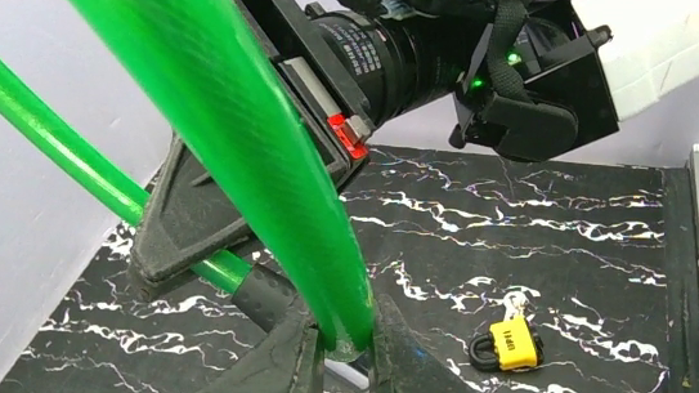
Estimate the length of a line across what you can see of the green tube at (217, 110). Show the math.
Real size ~ 1.4 cm
Opposite edges: (183, 137), (272, 69)
Size in the image = sqrt((272 - 183)**2 + (137 - 69)**2) = 112 px
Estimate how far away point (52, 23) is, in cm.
65.4
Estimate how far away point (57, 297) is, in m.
0.709
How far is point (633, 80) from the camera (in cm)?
27.6
